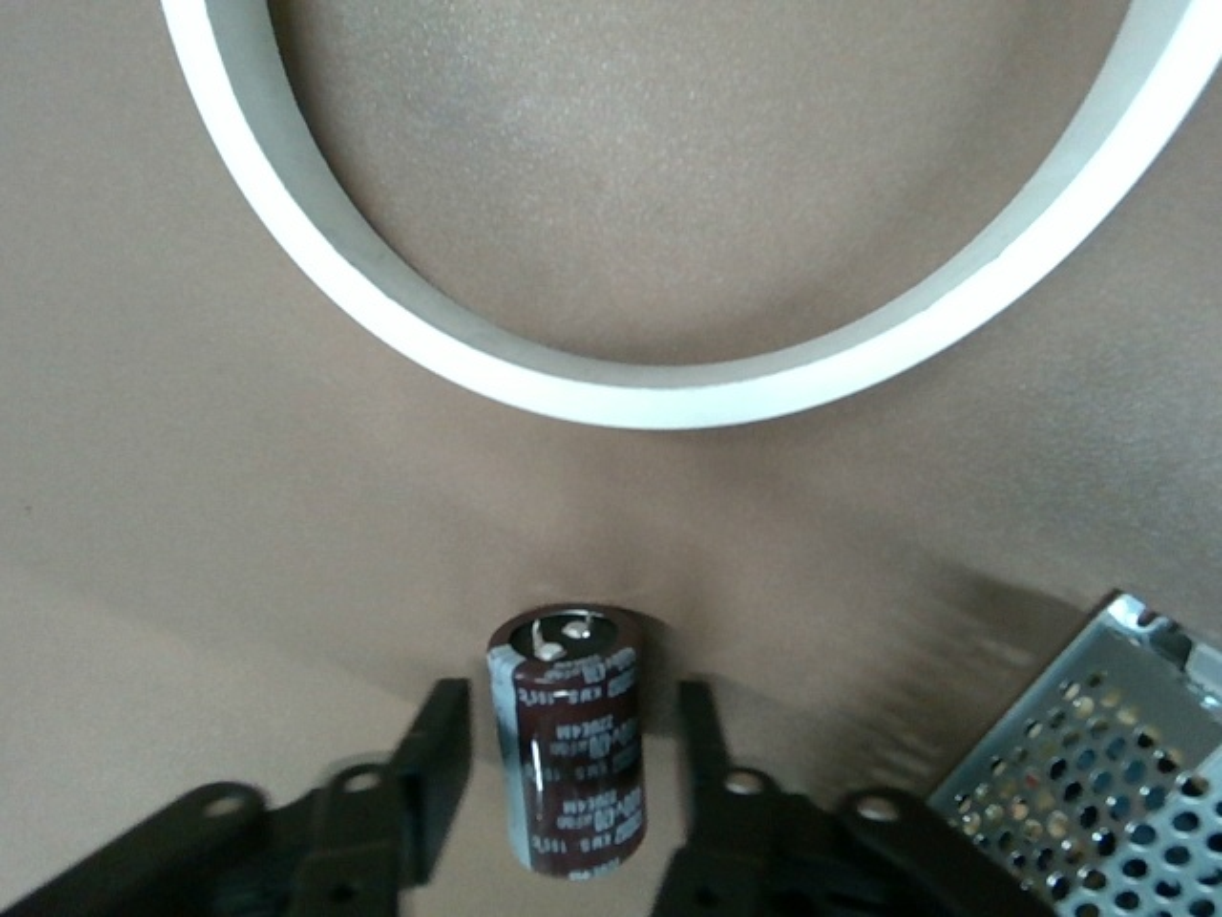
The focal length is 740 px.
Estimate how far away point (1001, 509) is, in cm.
14.0
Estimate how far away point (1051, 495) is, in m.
0.138
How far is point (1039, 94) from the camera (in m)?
0.121
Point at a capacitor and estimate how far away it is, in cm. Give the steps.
Position in the image: (569, 747)
Edges: (564, 606), (569, 879)
Span in pixels = √((569 - 564)² + (879 - 606)²) = 273 px
Real span ≈ 5.2 cm
Distance = focal length · real span / span in pixels = 740 · 5.2 / 273 = 14.1 cm
